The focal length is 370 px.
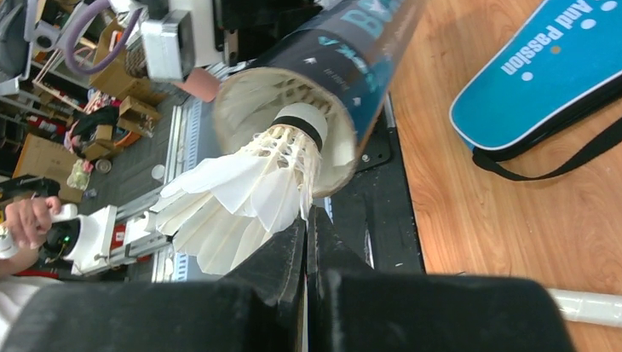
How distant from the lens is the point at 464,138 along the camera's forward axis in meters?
0.429

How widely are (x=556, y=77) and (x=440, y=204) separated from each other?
0.185 metres

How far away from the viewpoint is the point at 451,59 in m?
0.498

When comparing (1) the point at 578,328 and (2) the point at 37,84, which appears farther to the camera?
(2) the point at 37,84

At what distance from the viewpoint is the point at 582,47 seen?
1.258 ft

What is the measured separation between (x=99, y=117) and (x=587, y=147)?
3380 mm

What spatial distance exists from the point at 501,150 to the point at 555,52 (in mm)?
124

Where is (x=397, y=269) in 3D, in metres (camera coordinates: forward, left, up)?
(0.450, -0.106, -0.114)

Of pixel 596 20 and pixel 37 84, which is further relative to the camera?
pixel 37 84

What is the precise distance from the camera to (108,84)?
272.4cm

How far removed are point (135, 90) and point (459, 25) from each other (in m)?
2.869

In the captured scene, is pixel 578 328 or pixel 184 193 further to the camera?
pixel 578 328

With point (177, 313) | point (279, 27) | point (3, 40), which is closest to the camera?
point (177, 313)

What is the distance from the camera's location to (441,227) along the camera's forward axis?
0.435m

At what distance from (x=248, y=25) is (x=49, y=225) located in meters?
0.645

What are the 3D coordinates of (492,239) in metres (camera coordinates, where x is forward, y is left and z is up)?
(0.396, -0.196, -0.069)

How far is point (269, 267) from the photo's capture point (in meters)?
0.085

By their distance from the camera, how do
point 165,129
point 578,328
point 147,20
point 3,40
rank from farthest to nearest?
point 165,129, point 3,40, point 578,328, point 147,20

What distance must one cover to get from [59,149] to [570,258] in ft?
13.171

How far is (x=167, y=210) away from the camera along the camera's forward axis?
13.9 cm

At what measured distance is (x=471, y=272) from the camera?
1.313 ft

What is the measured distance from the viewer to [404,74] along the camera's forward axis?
0.539m

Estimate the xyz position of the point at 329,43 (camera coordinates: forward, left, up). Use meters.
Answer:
(0.168, -0.008, 0.061)
